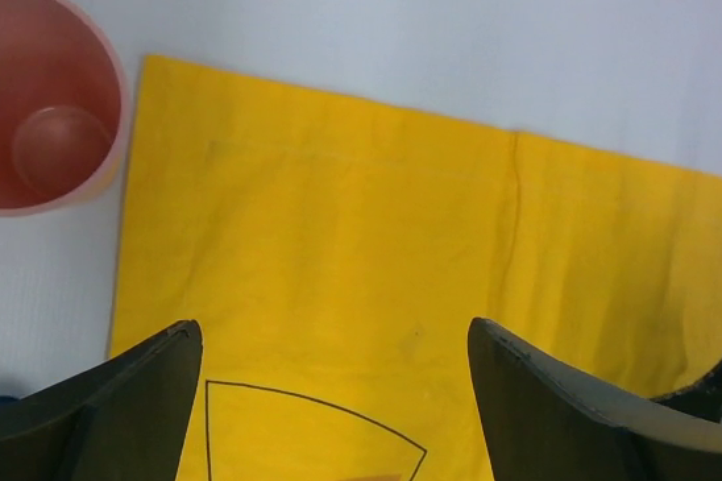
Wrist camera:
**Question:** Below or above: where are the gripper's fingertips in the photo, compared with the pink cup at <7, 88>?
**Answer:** Below.

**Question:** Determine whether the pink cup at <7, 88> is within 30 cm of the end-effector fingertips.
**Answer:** Yes.

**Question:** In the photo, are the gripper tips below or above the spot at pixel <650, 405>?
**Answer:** Above.

